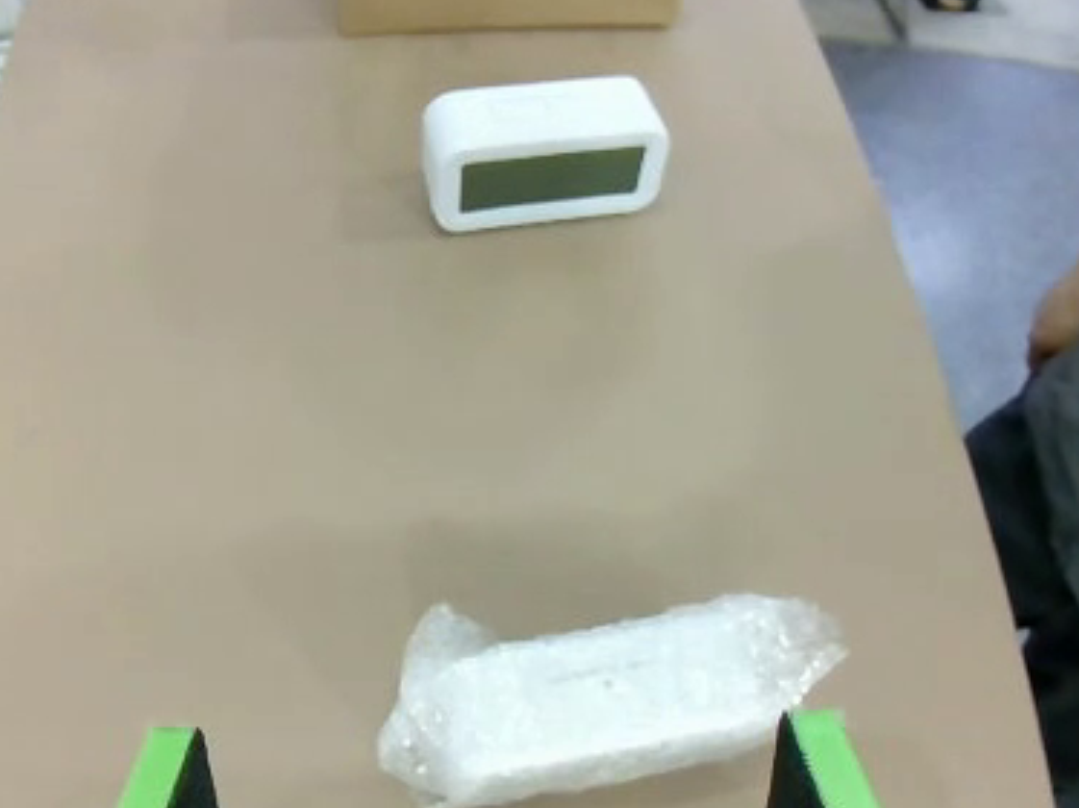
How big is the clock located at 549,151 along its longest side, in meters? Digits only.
0.138
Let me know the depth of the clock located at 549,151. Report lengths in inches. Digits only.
22.3
